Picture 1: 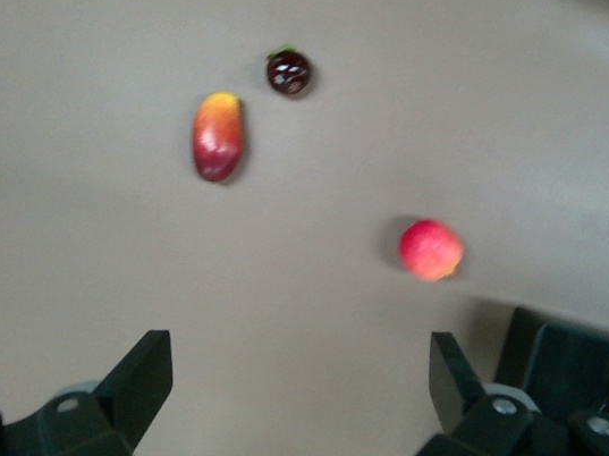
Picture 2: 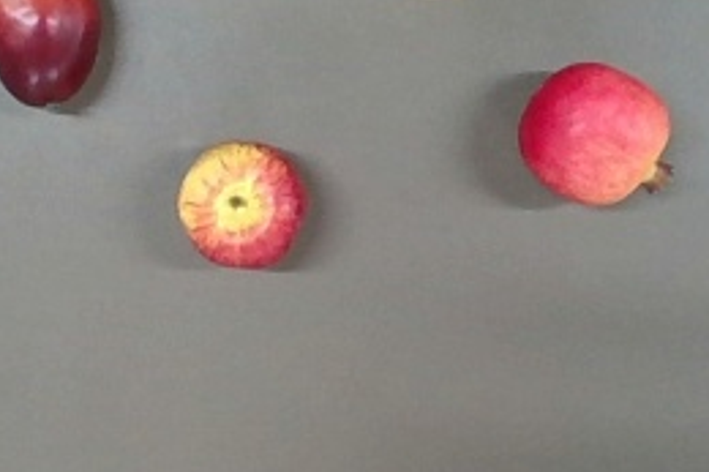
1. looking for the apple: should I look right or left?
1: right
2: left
2: left
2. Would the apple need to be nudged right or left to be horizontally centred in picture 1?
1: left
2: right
1: left
